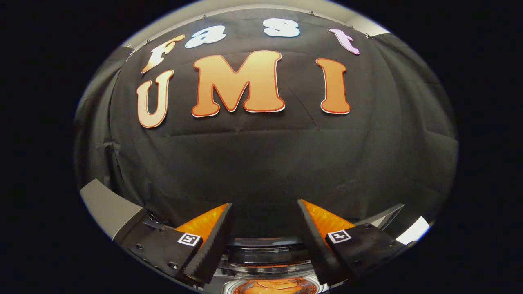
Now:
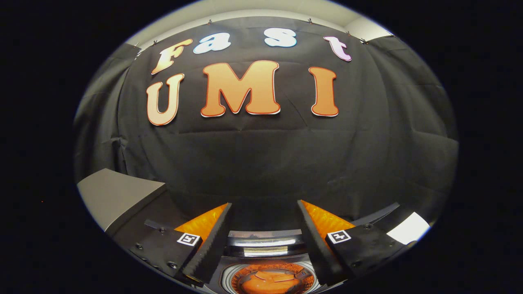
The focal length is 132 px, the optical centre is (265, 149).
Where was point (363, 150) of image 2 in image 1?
[374, 151]
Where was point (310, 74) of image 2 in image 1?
[318, 66]
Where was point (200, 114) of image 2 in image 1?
[192, 114]
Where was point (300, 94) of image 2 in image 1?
[307, 88]
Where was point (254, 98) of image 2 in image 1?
[253, 93]
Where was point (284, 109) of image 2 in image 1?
[290, 106]
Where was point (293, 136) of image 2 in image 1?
[300, 137]
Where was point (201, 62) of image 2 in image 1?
[193, 56]
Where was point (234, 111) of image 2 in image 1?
[230, 109]
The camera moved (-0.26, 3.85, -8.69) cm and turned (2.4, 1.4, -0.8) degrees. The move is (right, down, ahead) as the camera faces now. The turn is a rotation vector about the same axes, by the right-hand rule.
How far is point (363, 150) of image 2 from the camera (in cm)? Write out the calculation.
Match in image 1: (374, 151)
Lens distortion: too large to triangulate
Depth by eye ≈ 66.0 cm
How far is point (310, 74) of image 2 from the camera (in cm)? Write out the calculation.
Match in image 1: (318, 66)
Lens distortion: too large to triangulate
Depth by eye ≈ 54.8 cm
